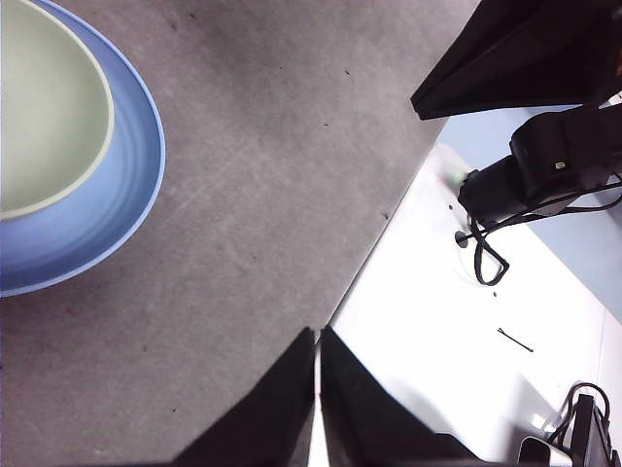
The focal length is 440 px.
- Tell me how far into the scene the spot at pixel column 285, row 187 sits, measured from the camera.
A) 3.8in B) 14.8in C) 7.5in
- B
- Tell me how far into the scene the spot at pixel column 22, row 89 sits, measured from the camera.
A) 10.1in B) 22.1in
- A
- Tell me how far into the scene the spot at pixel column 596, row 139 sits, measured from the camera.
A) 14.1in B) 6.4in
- A
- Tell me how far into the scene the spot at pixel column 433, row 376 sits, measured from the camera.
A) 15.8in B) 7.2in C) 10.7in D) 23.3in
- A
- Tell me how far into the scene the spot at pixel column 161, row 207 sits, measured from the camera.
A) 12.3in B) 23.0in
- A
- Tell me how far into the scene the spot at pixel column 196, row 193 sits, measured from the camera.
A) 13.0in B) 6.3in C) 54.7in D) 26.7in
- A
